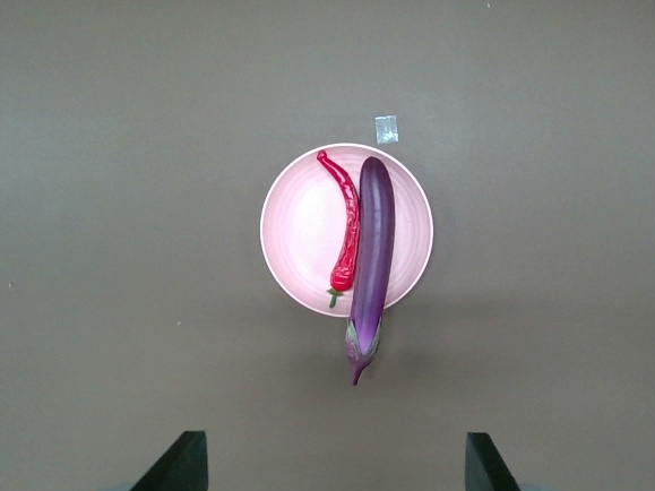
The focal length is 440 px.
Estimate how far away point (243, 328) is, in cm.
54.8
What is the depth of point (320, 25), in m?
0.490
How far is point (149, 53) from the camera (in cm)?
50.3
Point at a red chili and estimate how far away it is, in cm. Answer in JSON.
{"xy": [343, 274], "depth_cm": 50.0}
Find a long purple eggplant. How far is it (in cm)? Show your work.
Pixel: (376, 186)
Opposite edges: (363, 370), (381, 161)
Apparent size = √((381 - 363)² + (370 - 161)²) = 210 px
True size ≈ 22.7 cm
Distance = focal length × true size / apparent size = 440 × 22.7 / 210 = 47.6 cm
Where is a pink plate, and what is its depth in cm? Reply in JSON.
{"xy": [302, 214], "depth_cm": 51.1}
